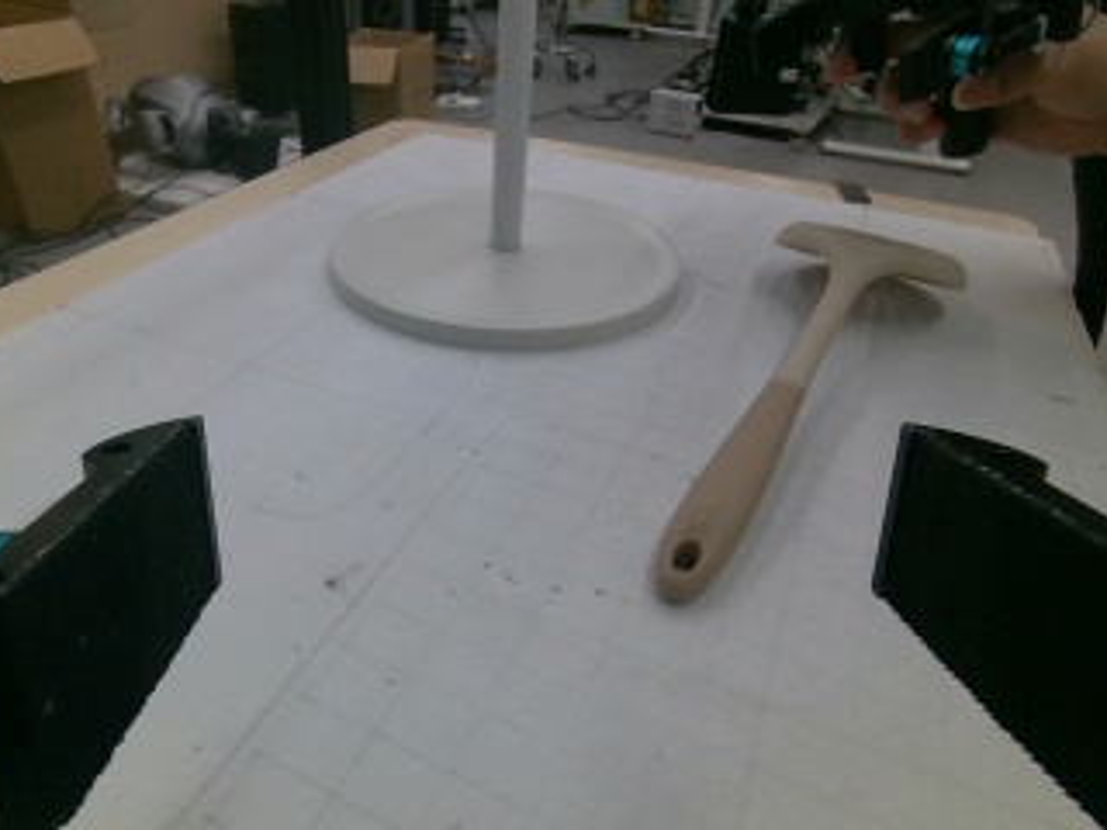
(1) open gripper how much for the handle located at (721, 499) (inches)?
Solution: About 0.8 in.
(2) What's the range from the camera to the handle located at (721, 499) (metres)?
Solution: About 0.266 m.
